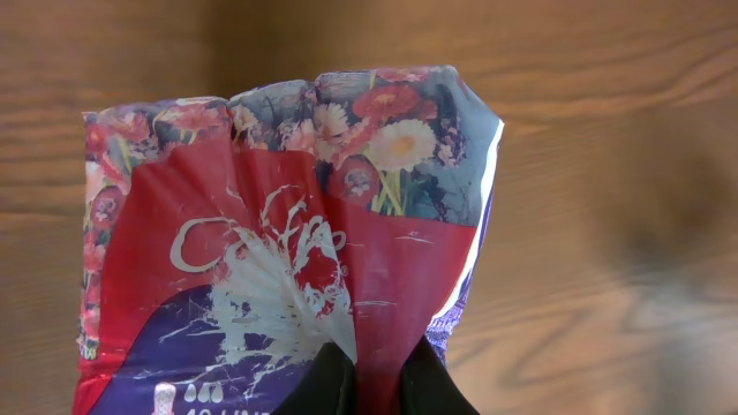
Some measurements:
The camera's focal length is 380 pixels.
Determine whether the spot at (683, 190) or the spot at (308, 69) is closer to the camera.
The spot at (308, 69).
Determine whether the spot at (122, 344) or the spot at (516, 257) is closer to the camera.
The spot at (122, 344).
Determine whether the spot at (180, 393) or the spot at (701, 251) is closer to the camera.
The spot at (180, 393).
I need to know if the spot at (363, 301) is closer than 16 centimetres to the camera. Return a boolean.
True
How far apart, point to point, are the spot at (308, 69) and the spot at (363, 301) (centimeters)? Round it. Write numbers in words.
Twenty-three centimetres.
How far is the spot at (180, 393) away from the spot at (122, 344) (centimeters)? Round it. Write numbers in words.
Two centimetres.
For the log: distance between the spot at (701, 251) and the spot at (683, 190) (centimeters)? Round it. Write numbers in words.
Eight centimetres.
